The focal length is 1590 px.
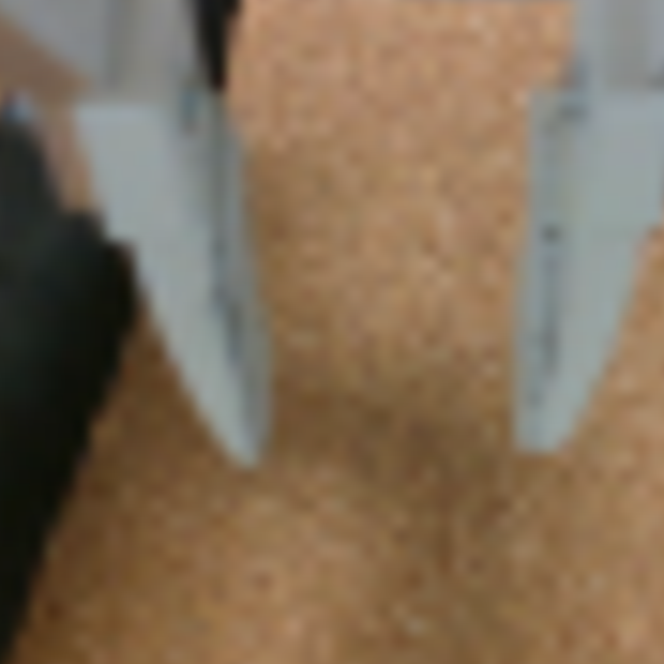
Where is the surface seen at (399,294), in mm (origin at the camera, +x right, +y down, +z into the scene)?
(18, -10, 415)

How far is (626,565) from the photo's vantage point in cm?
35.8

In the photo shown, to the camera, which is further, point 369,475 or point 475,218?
point 475,218

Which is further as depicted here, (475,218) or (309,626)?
(475,218)

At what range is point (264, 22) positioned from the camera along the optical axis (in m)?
0.483

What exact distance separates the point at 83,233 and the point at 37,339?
0.017 m

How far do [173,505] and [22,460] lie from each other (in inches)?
7.13

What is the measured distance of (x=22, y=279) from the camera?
215 millimetres

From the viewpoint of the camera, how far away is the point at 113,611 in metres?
0.373

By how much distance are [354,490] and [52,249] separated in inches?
6.93

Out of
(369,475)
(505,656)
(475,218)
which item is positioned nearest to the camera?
(505,656)

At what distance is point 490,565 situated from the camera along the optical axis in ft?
1.193

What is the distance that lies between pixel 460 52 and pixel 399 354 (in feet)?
0.354

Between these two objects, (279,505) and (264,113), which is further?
(264,113)

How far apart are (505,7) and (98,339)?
281 millimetres

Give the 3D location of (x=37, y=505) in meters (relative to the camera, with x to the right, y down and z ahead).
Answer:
(-0.038, 0.023, 0.210)

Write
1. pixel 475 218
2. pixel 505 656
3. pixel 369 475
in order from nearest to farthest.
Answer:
1. pixel 505 656
2. pixel 369 475
3. pixel 475 218

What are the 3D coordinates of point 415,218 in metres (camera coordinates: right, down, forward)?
(0.022, -0.031, 0.429)

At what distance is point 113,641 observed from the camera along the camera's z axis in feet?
1.207

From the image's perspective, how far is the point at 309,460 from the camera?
0.389 m

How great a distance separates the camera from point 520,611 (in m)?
0.356

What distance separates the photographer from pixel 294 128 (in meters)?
0.456

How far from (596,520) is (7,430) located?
192 mm
